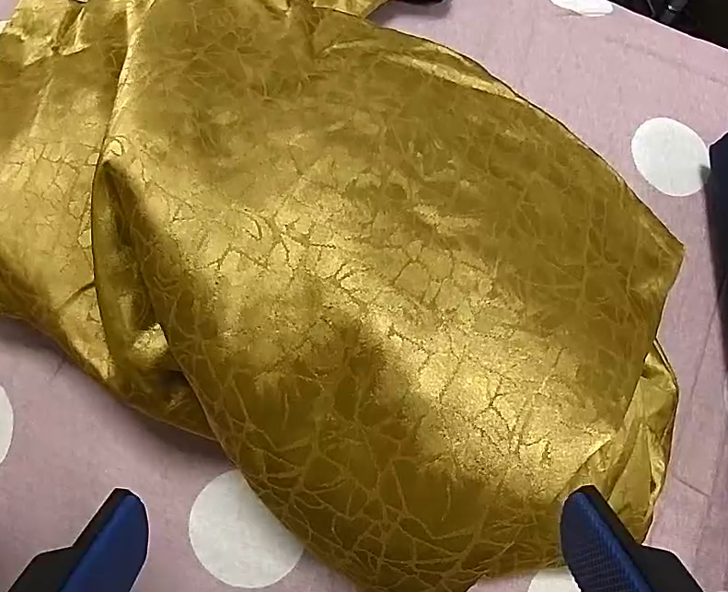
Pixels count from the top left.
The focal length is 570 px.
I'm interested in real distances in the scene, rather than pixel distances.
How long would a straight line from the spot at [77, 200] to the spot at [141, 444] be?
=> 14.5 cm or so.
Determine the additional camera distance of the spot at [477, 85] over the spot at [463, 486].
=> 8.7 cm, approximately.
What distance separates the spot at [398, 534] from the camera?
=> Looks like 19.2 cm.
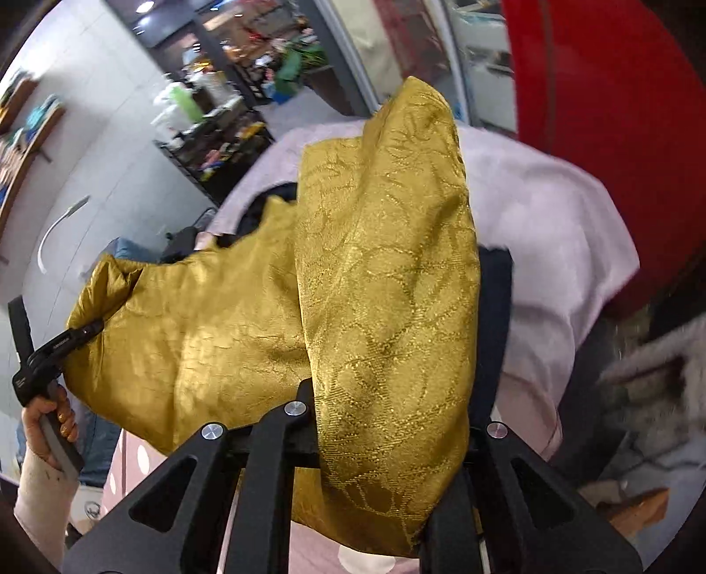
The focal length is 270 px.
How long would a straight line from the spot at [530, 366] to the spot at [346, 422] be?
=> 28.0 cm or so.
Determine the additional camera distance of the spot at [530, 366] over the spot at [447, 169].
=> 16.6 cm, approximately.
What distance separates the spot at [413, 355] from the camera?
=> Looks like 6.5 cm.
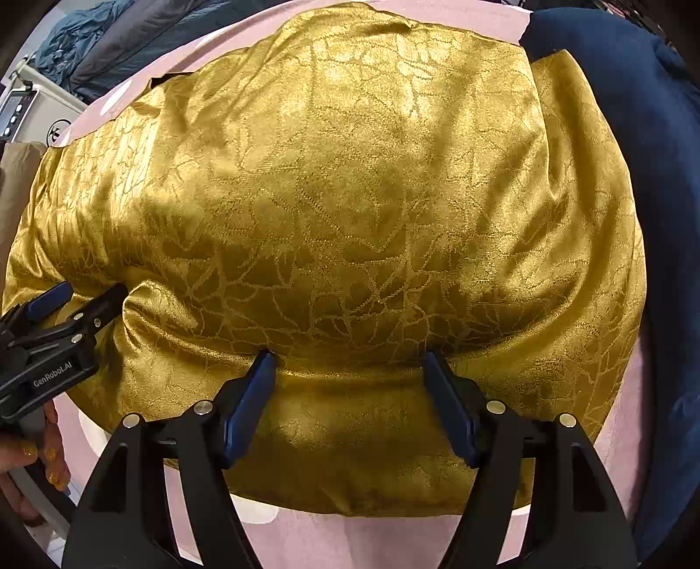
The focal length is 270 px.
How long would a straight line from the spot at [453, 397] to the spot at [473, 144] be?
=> 9.4 cm or so.
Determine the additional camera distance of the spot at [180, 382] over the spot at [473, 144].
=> 2.0 cm, approximately.
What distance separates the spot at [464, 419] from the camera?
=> Looks like 6.7 cm.
